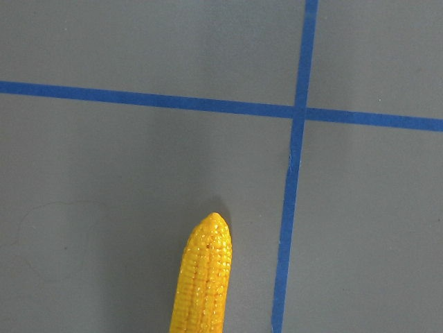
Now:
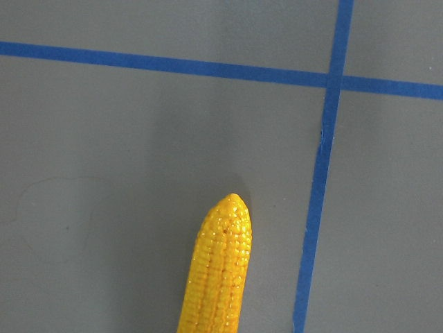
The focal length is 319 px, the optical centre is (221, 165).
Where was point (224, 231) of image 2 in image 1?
[207, 246]
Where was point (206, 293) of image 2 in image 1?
[193, 301]
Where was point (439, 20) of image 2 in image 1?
[385, 60]
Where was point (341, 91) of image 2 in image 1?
[305, 121]
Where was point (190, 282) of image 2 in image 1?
[178, 292]
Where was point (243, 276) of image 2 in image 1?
[225, 285]
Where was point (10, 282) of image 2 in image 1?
[11, 300]
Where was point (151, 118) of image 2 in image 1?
[140, 147]
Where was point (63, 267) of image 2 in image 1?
[61, 284]
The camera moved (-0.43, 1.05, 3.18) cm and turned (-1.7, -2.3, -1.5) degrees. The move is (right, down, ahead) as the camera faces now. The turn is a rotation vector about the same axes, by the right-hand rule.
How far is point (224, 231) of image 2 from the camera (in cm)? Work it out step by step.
Same point in image 1: (207, 246)
Lens distortion: small
With the camera's turn undone = (207, 246) rotated by (1.7, 2.3, 1.5) degrees = (218, 236)
Shift in x = 218 - 224 = -6 px, too small to triangulate
Depth ≈ 20.6 cm
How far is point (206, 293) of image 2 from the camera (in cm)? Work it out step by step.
Same point in image 1: (193, 301)
Lens distortion: small
With the camera's turn undone = (193, 301) rotated by (1.7, 2.3, 1.5) degrees = (203, 289)
Shift in y = 289 - 293 = -4 px, too small to triangulate
Depth ≈ 20.4 cm
